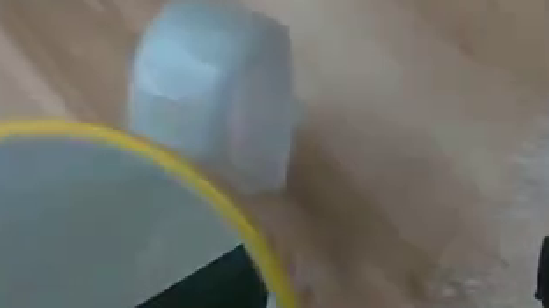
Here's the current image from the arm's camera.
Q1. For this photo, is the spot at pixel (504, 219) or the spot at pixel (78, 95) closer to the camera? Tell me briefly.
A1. Going with the spot at pixel (504, 219).

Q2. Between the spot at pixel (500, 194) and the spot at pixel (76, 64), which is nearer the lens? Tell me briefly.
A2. Looks like the spot at pixel (500, 194).

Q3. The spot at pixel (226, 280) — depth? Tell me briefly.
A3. Looks like 0.085 m.

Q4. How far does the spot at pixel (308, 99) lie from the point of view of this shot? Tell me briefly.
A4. 0.187 m from the camera.

